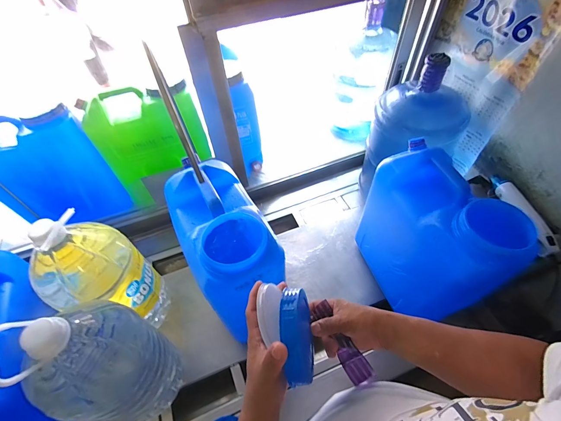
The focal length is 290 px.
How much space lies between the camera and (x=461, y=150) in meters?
0.904

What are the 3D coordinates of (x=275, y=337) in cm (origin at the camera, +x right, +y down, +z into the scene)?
(-0.6, 15.6, 35.4)

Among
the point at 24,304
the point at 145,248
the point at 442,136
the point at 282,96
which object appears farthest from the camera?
the point at 282,96

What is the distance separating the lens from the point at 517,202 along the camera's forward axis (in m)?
0.698

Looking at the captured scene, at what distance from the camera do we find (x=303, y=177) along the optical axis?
3.918 ft

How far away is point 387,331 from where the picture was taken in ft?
1.402

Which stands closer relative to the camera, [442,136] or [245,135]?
[442,136]

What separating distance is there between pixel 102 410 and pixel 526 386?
671mm

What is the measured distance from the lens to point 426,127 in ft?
2.646

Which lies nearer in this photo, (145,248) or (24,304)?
(24,304)

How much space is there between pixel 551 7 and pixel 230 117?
2.541 feet

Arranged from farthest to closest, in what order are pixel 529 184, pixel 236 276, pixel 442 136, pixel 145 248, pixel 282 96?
1. pixel 282 96
2. pixel 145 248
3. pixel 442 136
4. pixel 529 184
5. pixel 236 276

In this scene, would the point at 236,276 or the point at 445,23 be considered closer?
the point at 236,276

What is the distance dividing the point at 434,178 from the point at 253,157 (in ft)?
2.306

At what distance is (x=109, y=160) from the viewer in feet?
3.058

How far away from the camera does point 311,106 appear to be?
143.7 cm

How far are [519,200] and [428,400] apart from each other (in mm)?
592

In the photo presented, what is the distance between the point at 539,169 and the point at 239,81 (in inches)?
33.05

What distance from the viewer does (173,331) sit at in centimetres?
85.3

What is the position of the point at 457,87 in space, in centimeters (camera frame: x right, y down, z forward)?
(53.1, -37.0, 86.2)

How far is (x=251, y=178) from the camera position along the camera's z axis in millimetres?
1181

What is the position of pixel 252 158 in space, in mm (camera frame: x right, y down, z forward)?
(-113, -208, 1146)

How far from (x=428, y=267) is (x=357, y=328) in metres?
0.278
